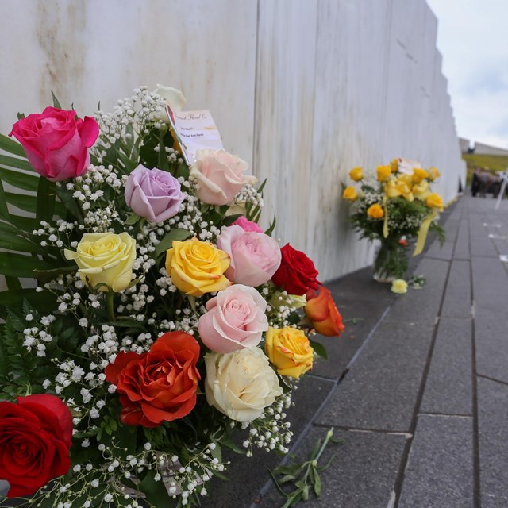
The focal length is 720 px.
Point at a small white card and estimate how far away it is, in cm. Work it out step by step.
Pixel: (194, 132)
Opposite edges: (167, 105), (223, 149)
Apparent size = sqrt((223 - 167)^2 + (149 - 105)^2) = 71 px
Real size: about 8.3 cm
Distance from the camera = focal length * real size / apparent size = 720 * 8.3 / 71 = 84.2 cm
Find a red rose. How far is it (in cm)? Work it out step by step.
Pixel: (157, 380)
Opposite edges: (120, 420), (196, 340)
Apparent size = sqrt((196 - 120)^2 + (420 - 340)^2) = 110 px
Real size: about 10.3 cm
Distance from the camera = focal length * real size / apparent size = 720 * 10.3 / 110 = 67.4 cm
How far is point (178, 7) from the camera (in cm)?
94.3
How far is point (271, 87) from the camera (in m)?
1.137
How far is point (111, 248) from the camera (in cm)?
67.3
